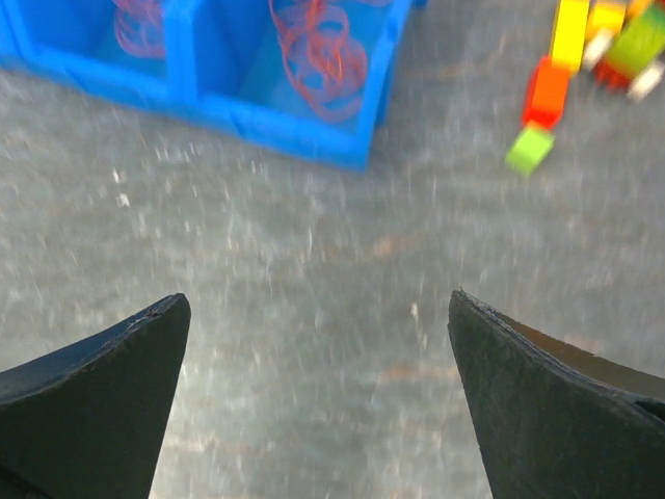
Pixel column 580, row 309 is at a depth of 35.6 centimetres.
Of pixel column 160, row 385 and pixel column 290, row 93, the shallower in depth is pixel column 160, row 385.
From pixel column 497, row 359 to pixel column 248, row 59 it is 39.1 centimetres.
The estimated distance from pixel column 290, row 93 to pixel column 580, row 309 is 30.7 centimetres.
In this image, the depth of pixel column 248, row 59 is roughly 42.0 centimetres.
